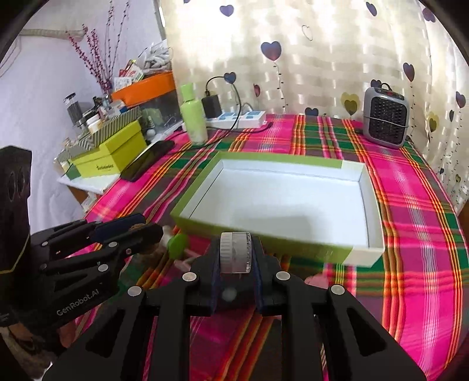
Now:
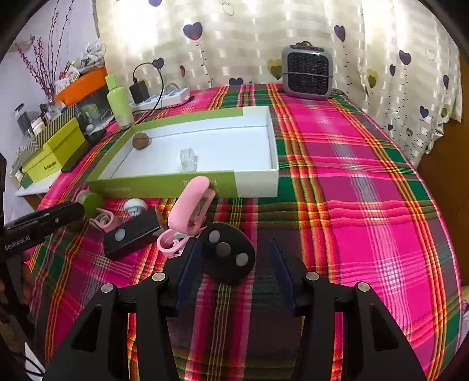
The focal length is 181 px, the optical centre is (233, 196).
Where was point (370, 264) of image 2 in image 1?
[420, 325]
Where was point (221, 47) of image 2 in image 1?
[299, 73]
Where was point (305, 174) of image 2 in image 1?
[391, 243]
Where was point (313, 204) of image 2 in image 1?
[394, 274]
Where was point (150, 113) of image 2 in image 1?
[226, 133]
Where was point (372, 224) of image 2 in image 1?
[428, 293]
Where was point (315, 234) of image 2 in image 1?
[393, 301]
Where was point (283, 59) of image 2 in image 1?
[366, 101]
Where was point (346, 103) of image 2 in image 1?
[414, 154]
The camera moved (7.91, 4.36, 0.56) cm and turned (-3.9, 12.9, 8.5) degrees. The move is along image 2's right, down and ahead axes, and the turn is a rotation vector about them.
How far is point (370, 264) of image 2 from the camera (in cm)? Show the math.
Match in image 1: (420, 325)
Lens distortion: too large to triangulate
Estimated depth: about 10.9 cm
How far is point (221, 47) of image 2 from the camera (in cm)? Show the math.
Match in image 1: (299, 73)
Lens distortion: too large to triangulate
Estimated depth: about 41.1 cm
